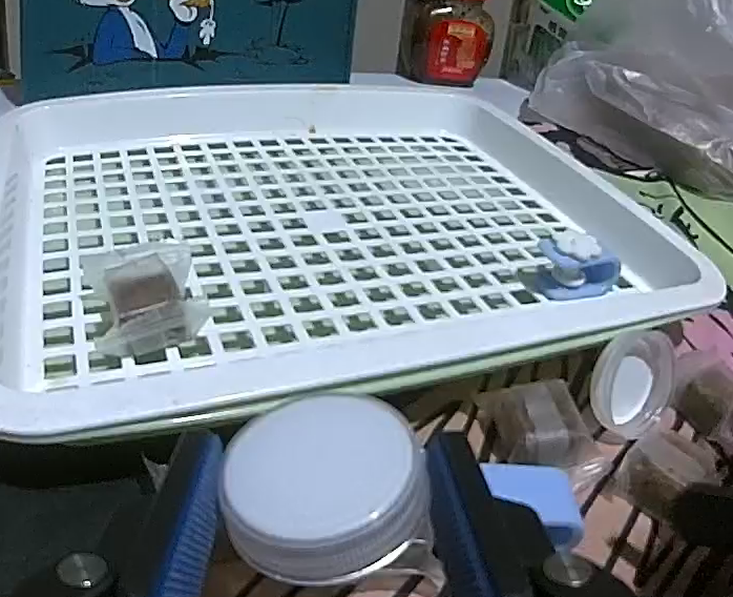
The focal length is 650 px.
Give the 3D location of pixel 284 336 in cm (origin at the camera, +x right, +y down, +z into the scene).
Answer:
(-3.0, 1.4, 23.0)

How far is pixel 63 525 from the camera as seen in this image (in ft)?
0.53

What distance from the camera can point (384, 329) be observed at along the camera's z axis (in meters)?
0.24

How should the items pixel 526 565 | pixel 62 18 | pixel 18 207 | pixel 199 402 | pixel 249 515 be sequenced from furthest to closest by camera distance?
1. pixel 62 18
2. pixel 18 207
3. pixel 199 402
4. pixel 249 515
5. pixel 526 565

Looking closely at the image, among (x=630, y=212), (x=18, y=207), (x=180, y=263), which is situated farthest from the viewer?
(x=630, y=212)

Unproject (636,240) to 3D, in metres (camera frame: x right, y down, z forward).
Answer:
(0.139, -0.029, 0.310)

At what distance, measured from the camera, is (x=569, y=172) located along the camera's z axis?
351mm

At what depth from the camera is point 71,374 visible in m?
0.20

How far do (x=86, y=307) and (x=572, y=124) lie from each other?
41.5cm

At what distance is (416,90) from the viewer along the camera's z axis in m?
0.42

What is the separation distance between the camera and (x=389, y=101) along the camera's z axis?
41.2cm

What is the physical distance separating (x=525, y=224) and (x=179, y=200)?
0.18 m

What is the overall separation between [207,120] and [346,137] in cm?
8.7

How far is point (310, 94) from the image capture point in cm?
38.9

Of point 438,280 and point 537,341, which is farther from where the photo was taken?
point 438,280

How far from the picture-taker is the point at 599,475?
20.8cm

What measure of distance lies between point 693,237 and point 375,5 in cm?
146.8

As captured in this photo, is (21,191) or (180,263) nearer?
(180,263)

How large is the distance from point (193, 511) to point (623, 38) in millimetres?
517

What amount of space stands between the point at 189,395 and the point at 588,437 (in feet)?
0.42

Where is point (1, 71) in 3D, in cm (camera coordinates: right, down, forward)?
(-30.6, -19.1, 45.7)

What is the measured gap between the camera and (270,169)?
342mm

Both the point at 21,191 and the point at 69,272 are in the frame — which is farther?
the point at 21,191
